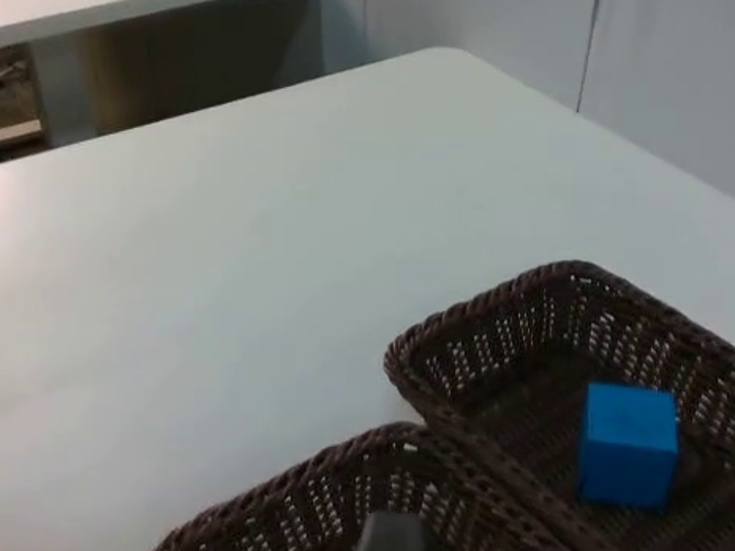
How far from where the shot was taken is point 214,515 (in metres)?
0.50

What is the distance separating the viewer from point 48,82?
127.4 centimetres

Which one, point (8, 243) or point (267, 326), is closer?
point (267, 326)

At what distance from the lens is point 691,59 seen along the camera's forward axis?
2.859 ft

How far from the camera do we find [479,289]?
76.3 centimetres

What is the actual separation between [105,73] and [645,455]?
3.932ft

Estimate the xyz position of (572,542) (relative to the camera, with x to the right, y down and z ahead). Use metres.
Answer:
(0.104, 0.136, 0.487)

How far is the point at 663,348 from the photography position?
2.064ft

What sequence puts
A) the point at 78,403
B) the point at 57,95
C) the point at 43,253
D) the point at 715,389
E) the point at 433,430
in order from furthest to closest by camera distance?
the point at 57,95, the point at 43,253, the point at 78,403, the point at 715,389, the point at 433,430

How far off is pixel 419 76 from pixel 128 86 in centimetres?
63.3

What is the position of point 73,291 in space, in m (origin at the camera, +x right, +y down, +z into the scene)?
(-0.227, 0.012, 0.747)

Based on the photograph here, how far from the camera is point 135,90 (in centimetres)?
154.2

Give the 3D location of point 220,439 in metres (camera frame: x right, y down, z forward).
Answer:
(-0.096, 0.107, 0.624)

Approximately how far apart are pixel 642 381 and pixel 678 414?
33mm

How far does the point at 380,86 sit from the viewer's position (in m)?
1.05

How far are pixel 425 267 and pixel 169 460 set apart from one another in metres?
0.28

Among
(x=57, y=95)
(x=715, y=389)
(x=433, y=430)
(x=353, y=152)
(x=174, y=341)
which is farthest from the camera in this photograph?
(x=57, y=95)

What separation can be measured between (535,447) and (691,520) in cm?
10.0

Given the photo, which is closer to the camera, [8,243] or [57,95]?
[8,243]

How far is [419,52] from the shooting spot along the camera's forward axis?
1129mm

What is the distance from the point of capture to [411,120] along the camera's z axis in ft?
3.25

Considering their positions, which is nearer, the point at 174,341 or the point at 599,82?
the point at 174,341

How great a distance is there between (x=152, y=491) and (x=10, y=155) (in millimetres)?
2147
